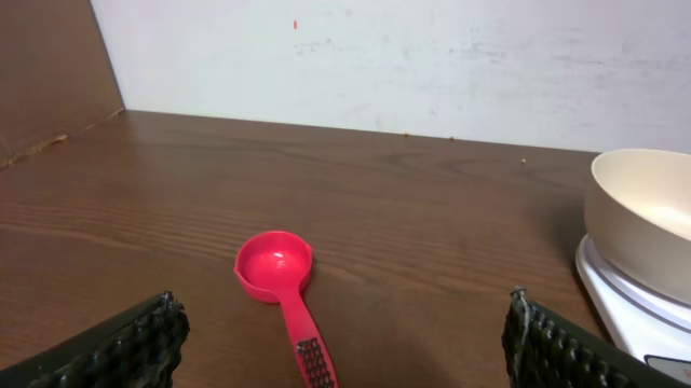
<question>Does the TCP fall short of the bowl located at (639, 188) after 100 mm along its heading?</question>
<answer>yes</answer>
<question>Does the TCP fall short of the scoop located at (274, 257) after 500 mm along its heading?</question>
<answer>no</answer>
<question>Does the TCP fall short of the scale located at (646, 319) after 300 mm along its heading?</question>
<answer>no</answer>
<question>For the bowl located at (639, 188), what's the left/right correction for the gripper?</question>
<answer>0.289 m right</answer>
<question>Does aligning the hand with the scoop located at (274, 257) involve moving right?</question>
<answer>no</answer>
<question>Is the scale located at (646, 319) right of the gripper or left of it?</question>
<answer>right</answer>
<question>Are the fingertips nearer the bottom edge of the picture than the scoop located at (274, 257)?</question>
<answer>yes</answer>
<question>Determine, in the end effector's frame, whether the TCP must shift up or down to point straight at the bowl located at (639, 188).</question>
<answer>down</answer>
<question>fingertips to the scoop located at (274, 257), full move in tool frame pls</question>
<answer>0.068 m left, 0.122 m down and 0.195 m forward</answer>
